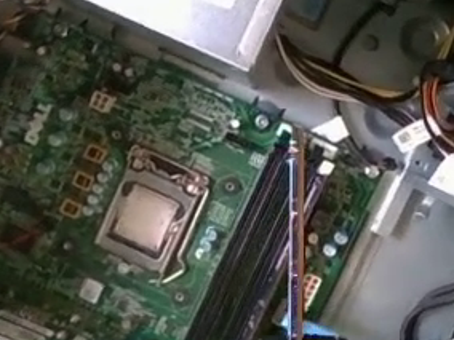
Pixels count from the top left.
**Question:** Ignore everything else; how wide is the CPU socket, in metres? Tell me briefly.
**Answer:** Looks like 0.051 m.

